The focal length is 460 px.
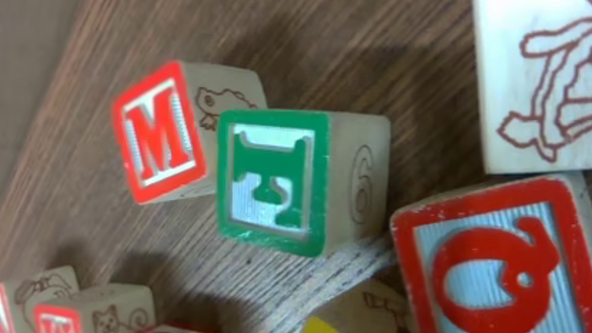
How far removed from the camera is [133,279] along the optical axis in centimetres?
17.9

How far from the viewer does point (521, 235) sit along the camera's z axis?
0.07 meters

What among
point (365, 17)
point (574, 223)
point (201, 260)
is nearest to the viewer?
point (574, 223)

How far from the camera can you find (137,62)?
0.17 metres

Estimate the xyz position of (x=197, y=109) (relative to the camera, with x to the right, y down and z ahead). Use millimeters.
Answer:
(-24, -14, 115)

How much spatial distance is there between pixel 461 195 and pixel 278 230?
0.04 meters

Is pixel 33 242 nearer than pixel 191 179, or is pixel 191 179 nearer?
pixel 191 179

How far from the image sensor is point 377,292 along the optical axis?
0.364 feet

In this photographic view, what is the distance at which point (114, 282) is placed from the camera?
18.6cm

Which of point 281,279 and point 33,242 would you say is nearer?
point 281,279

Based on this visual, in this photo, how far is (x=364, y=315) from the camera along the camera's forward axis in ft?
0.33

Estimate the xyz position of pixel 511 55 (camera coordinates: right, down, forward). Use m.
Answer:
(0.033, -0.017, 0.072)

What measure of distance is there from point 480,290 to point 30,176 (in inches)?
8.38

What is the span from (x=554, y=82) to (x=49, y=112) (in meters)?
0.20

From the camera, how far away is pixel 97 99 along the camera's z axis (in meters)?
0.18

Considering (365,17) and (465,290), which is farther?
(365,17)

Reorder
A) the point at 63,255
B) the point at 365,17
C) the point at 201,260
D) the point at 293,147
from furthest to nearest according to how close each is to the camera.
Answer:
the point at 63,255
the point at 201,260
the point at 365,17
the point at 293,147

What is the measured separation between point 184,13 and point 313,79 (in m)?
0.06

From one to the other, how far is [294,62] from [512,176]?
0.07 meters

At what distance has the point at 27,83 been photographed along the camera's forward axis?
0.652 ft

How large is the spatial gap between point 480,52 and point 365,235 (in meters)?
0.05

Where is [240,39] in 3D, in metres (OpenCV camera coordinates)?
(-0.017, -0.038, 0.141)

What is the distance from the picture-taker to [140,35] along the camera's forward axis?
168mm
